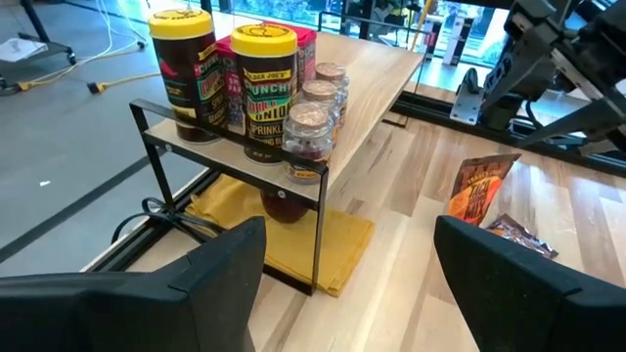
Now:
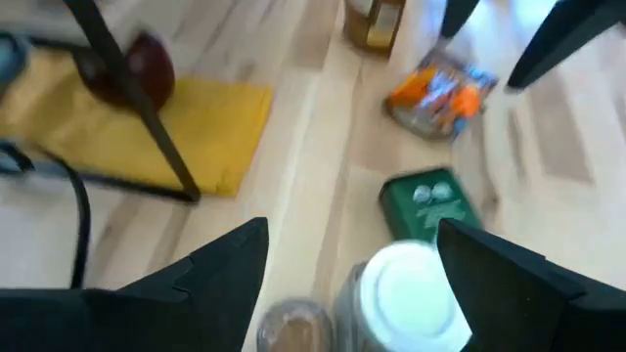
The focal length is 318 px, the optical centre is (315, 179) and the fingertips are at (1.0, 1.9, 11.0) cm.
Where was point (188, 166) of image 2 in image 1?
[318, 269]
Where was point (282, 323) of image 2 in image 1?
out of view
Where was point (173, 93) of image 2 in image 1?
[306, 212]
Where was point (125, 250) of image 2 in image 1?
[258, 318]
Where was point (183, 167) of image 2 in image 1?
[317, 270]
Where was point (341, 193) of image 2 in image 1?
[417, 312]
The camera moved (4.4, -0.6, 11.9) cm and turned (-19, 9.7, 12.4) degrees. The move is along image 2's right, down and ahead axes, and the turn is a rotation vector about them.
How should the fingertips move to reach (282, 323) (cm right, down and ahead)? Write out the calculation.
Same point in image 1: out of view, so can't triangulate
Depth ≈ 19.4 cm
Right of the camera = (x - centre x) * depth / focal length = (282 - 315) * 19.4 / 318 = -2.0 cm
Down from the camera = (y - centre y) * depth / focal length = (323 - 179) * 19.4 / 318 = 8.8 cm
From the fingertips = (right, down, depth) - fingertips = (-2.0, 8.8, 19.4) - (1.0, 1.9, 11.0) = (-3.0, 6.9, 8.4) cm
If I closed now, would that point be between the fingertips? no
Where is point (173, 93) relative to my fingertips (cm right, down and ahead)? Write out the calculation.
Same point in image 1: (306, 212)
Lens distortion: small
Without the rotation = (306, 212) rotated by (19, -9.7, -12.4) degrees = (246, 113)
Parallax in x = 246 - 173 = 73 px
Pixels from centre = 246 - 315 = -69 px
Depth = (focal length * move right - pixels from centre * move ahead) / parallax = (318 * 4.4 - (-69) * 11.9) / 73 = (1399.2 - (-821.1)) / 73 = 2220.3 / 73 = 30.4 cm
Right of the camera = (x - centre x) * depth / focal length = (173 - 315) * 30.4 / 318 = -13.6 cm
Down from the camera = (y - centre y) * depth / focal length = (93 - 179) * 30.4 / 318 = -8.2 cm
From the fingertips = (right, down, depth) - fingertips = (-13.6, -8.2, 30.4) - (1.0, 1.9, 11.0) = (-14.6, -10.1, 19.4) cm
If I closed now, would that point be between the fingertips? no
